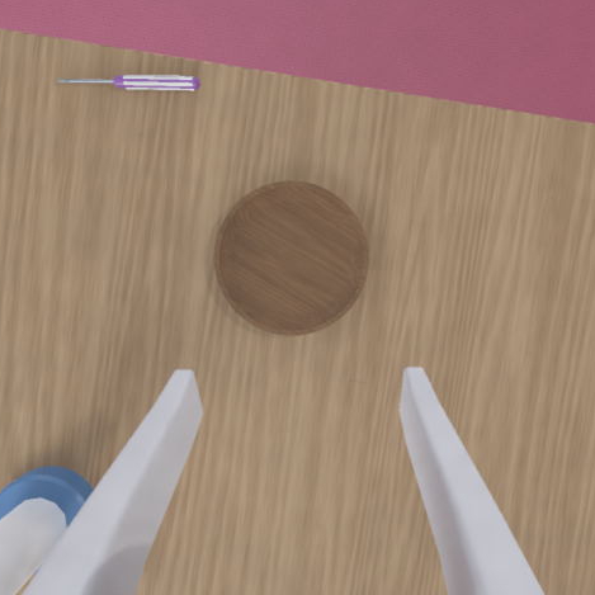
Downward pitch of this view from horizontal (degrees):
87 deg
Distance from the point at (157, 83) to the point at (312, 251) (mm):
204 mm
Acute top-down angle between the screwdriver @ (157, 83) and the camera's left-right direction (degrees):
0 deg
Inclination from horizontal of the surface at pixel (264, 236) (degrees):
0 deg
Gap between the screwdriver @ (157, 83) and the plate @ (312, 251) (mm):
107 mm
